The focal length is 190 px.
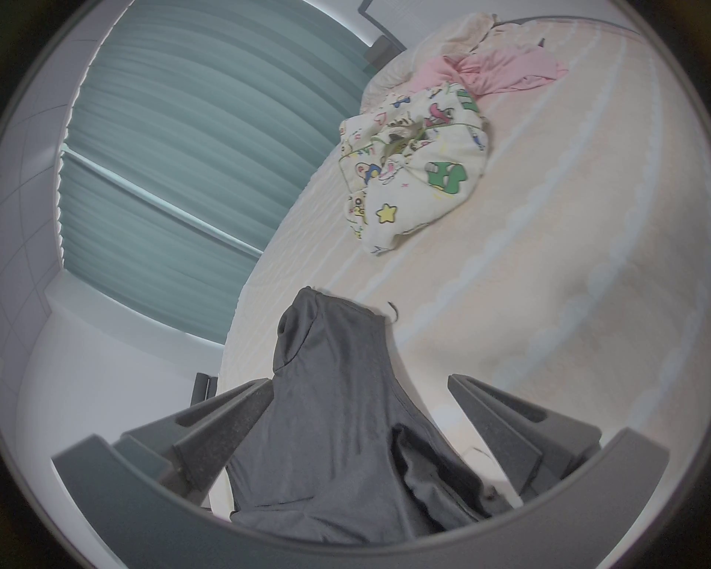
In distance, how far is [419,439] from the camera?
113 mm

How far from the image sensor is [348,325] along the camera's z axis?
219 millimetres

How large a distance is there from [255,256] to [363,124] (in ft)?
5.331

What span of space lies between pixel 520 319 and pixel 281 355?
0.332 metres

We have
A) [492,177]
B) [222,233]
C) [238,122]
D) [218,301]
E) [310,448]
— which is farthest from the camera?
[218,301]

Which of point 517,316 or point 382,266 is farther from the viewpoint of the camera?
point 382,266

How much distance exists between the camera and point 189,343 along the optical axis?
1.897 meters

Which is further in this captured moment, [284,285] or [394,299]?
[284,285]

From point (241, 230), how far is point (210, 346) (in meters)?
1.720

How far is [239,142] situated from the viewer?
1010 mm

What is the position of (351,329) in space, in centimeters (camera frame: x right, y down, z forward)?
(-0.3, 5.0, 21.3)

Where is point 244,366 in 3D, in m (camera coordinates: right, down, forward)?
(-0.362, 0.268, 0.548)

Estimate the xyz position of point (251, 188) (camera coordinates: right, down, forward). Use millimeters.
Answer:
(-773, -720, 1245)

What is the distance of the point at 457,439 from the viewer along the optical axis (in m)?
0.100

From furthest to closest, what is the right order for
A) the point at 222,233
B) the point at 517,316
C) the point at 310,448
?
1. the point at 222,233
2. the point at 310,448
3. the point at 517,316

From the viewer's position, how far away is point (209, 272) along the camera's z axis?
1559 mm

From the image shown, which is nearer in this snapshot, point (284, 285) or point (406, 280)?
point (406, 280)

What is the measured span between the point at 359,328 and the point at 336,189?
459 mm

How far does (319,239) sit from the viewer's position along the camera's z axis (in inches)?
17.34

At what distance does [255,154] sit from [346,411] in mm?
1559

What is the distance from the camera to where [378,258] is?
0.803ft

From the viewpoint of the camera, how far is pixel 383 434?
0.137 m

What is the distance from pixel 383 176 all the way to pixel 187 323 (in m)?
2.645
